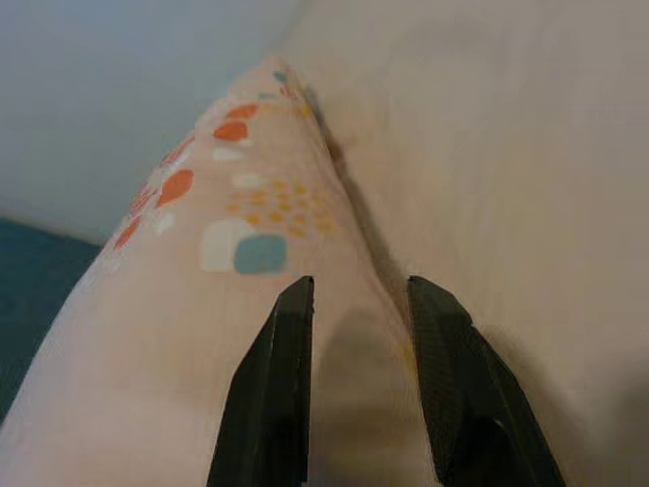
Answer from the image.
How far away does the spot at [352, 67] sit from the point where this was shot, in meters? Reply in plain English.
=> From where the picture was taken, the spot at [352, 67] is about 0.421 meters away.
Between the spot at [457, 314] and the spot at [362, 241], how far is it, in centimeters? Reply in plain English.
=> Taking depth into account, the spot at [362, 241] and the spot at [457, 314] are 12.1 centimeters apart.
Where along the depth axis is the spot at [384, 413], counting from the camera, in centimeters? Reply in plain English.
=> In this image, the depth of the spot at [384, 413] is roughly 11.1 centimeters.
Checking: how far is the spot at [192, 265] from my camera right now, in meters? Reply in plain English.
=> The estimated depth of the spot at [192, 265] from the camera is 0.173 meters.
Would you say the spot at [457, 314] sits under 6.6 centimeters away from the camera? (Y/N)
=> N
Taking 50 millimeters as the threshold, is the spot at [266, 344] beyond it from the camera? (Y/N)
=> Y
